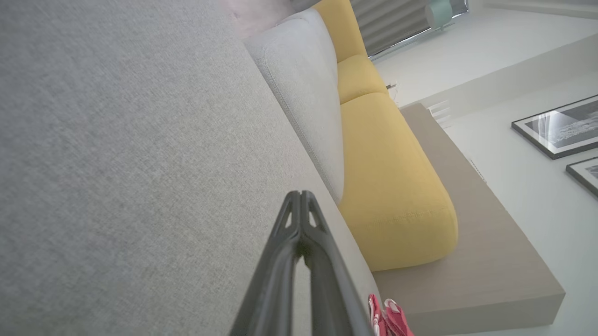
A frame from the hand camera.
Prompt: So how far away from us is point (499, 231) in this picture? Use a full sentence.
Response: Seen from the camera, point (499, 231) lies at a depth of 824 millimetres.

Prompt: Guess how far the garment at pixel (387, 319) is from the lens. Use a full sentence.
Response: The estimated depth of the garment at pixel (387, 319) from the camera is 490 millimetres.

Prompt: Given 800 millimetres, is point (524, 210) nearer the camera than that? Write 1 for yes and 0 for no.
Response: 0

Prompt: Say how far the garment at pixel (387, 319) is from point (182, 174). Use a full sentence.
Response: The distance of the garment at pixel (387, 319) from point (182, 174) is about 529 millimetres.

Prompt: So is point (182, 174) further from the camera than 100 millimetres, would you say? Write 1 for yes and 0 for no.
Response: 1

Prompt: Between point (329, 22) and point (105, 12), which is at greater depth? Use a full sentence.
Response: Looking at point (329, 22) and point (105, 12), the one further back is point (329, 22).

